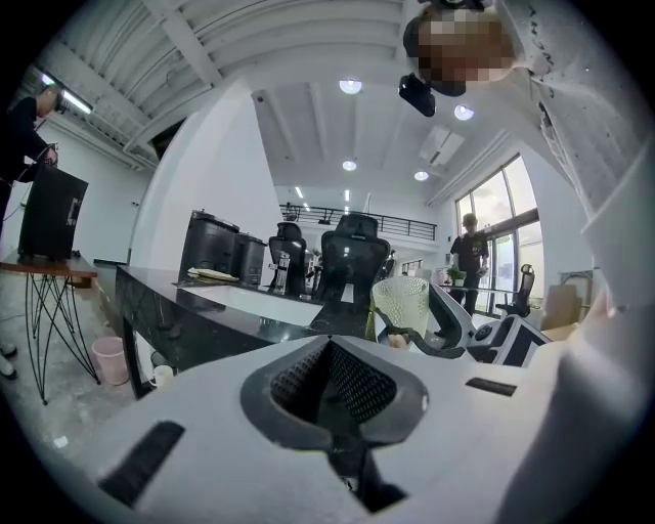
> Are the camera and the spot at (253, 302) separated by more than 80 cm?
no
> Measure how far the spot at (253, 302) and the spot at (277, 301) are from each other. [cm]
12.6
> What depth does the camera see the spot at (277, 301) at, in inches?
23.7
